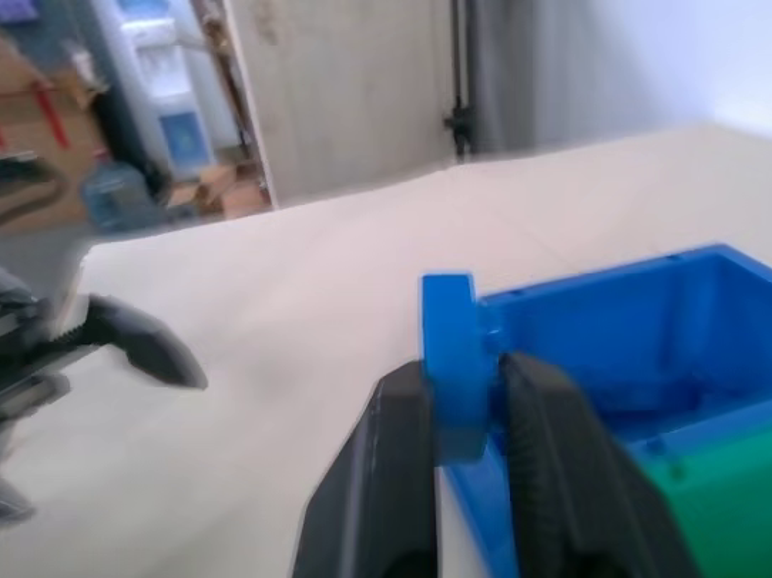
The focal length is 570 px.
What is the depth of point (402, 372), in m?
0.091
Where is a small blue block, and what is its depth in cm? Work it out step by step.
Pixel: (455, 363)
Edge pixels: (446, 274), (473, 460)
Span in pixels = sqrt((473 - 446)**2 + (460 - 274)**2) = 188 px
Real span ~ 3.4 cm
Depth = focal length * real span / span in pixels = 570 * 3.4 / 188 = 10.3 cm
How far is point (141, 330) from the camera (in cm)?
24.9
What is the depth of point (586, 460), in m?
0.067
